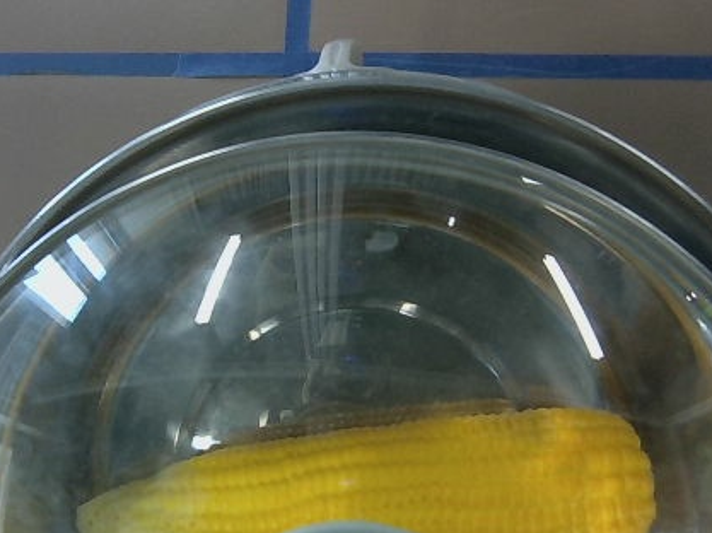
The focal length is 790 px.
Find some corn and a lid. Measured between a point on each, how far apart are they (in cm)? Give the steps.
Corn: at (540, 492), depth ≈ 23.0 cm
Lid: at (280, 287), depth ≈ 26.7 cm
Offset in the image plane ≈ 9.8 cm
Depth offset = 26.7 − 23.0 = 3.7 cm
Total distance = √(offset in the image plane² + depth offset²) = √(9.8² + 3.7²) = 10.5 cm
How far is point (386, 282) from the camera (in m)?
0.268
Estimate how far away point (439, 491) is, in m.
0.233
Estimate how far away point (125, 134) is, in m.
0.333
